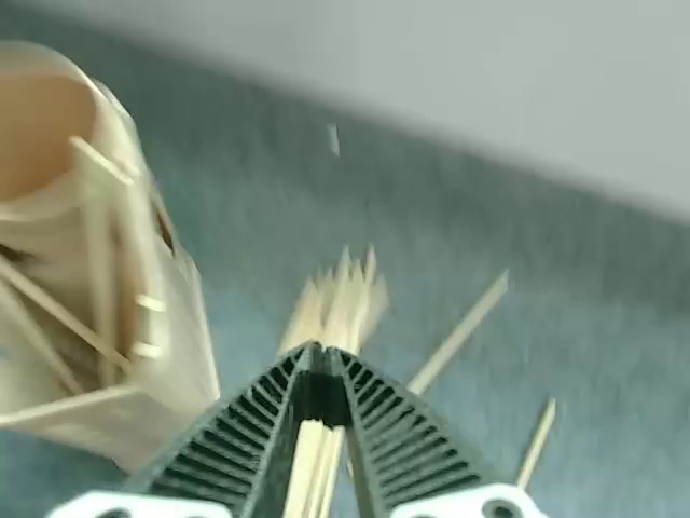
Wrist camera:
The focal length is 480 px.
- additional distance the surface at <547, 114> beyond the surface at <271, 382>: 29.4 cm
- spatial distance the surface at <547, 136> to the surface at <271, 382>: 38.7 cm
- the surface at <547, 114> ↔ the surface at <539, 57> distance: 5.5 cm
- closer to camera (the surface at <538, 439> vs the surface at <401, 213>): the surface at <538, 439>
- nearer the camera, the surface at <249, 38> or the surface at <539, 57>: the surface at <539, 57>
- the surface at <538, 439> → the surface at <401, 213> length: 19.7 cm
